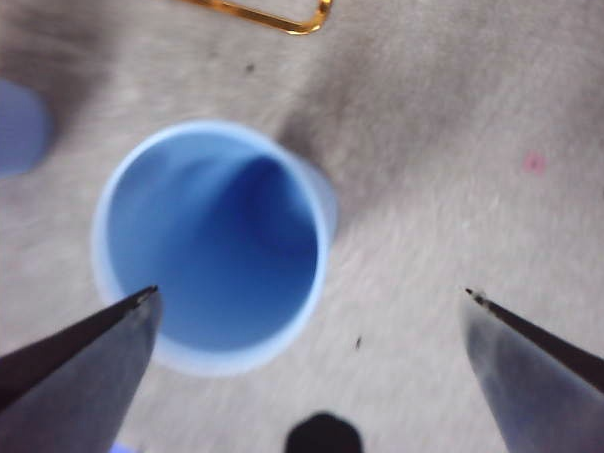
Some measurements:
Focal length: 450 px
What is the remaining forward travel for the fingers to reach the cup at (213,215)? Tell me briefly.
=> About 10.5 cm.
Should the TCP slide left or right to align with the cup at (213,215)? Tell me briefly.
=> left
